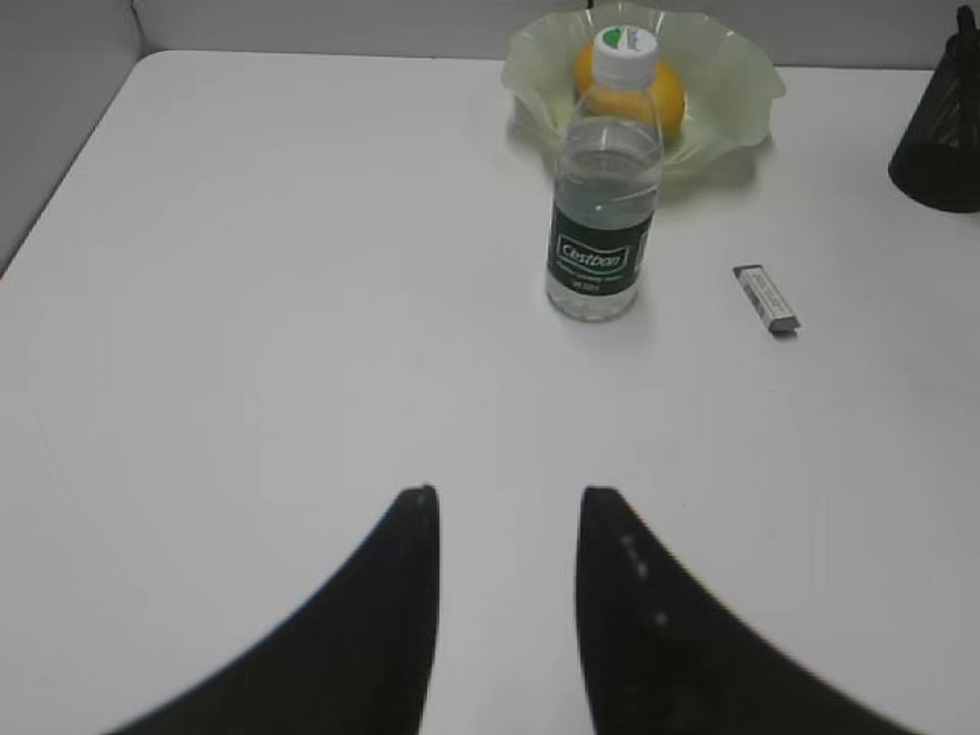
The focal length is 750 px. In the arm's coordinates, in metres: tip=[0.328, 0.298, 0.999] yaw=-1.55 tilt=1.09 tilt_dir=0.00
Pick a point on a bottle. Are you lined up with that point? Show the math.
Bottle: at (605, 201)
Where the gripper would land if lowered vertically: below the image
Error right in the image ≈ 0.064 m
Error up in the image ≈ 0.274 m
Image right, in the arm's axes = (cos(yaw), sin(yaw)) = (cos(-1.55), sin(-1.55)) = (0.021, -1.000)
Image up, in the arm's axes = (-sin(yaw), cos(yaw)) = (1.000, 0.021)
Move = error right × image right + error up × image up = 0.064 × (0.021, -1.000) + 0.274 × (1.000, 0.021) = (0.275, -0.058) m
Goal = tip + move = (0.328, 0.298) + (0.275, -0.058) = (0.603, 0.240) m
Length of the move = √(0.275² + (-0.058)²) = 0.281 m
Lined up (within 0.02 m)? 0.281 ≥ 0.02, so no
